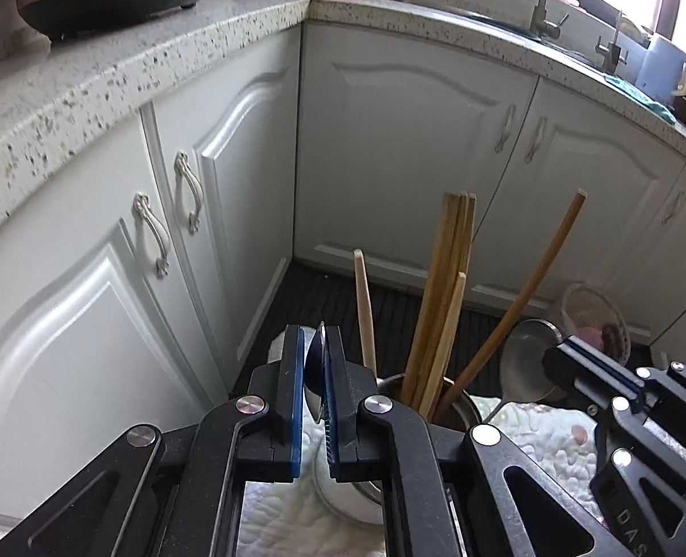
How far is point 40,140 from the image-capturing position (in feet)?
0.417

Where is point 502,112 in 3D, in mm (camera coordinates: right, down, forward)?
(315, -310, 569)

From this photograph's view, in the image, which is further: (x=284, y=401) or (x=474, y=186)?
(x=474, y=186)

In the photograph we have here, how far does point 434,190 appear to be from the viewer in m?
0.748

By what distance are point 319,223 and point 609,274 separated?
0.839 meters

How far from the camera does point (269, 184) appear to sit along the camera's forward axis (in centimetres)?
63.7

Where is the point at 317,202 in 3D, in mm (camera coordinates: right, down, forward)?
(-62, -187, 850)

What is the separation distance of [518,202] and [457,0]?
27.41 inches

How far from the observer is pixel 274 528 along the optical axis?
0.228 m

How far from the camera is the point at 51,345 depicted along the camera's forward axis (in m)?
0.194

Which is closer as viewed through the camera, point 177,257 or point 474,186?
point 177,257

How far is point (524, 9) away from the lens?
75.7cm

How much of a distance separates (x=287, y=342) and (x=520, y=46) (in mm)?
624

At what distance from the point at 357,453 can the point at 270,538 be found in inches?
9.27

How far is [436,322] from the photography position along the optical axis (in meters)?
0.183

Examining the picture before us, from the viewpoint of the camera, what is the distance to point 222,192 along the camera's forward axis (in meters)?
0.443

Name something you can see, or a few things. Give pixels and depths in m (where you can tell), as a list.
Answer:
- speckled counter (87, 71): 0.158 m
- steel spoon (314, 378)
